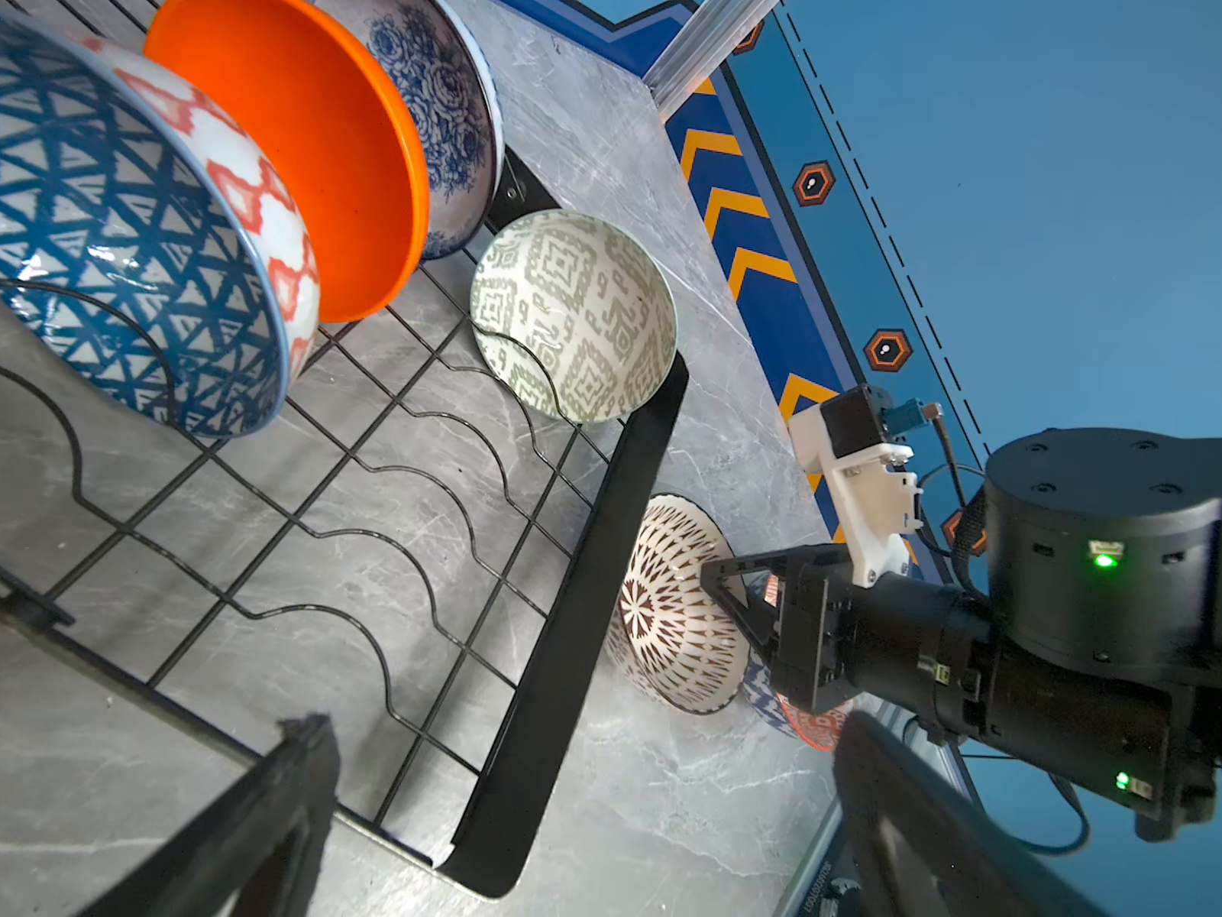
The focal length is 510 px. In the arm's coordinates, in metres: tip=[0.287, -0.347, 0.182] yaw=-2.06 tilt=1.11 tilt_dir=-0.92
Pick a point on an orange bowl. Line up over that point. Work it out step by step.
Orange bowl: at (291, 74)
Where the gripper would land: (314, 744)
Error right in the image: about -0.082 m
Error up in the image: about 0.209 m
Image right, in the arm's axes = (cos(yaw), sin(yaw)) = (cos(-2.06), sin(-2.06)) = (-0.470, -0.883)
Image up, in the arm's axes = (-sin(yaw), cos(yaw)) = (0.883, -0.470)
Move = error right * image right + error up * image up = -0.082 * (-0.470, -0.883) + 0.209 * (0.883, -0.470) = (0.223, -0.026) m
Goal = tip + move = (0.287, -0.347) + (0.223, -0.026) = (0.510, -0.373) m
Distance to move = sqrt(0.223^2 + (-0.026)^2) = 0.225 m
Lined up before the move (within 0.02 m)? 0.225 >= 0.02, so no
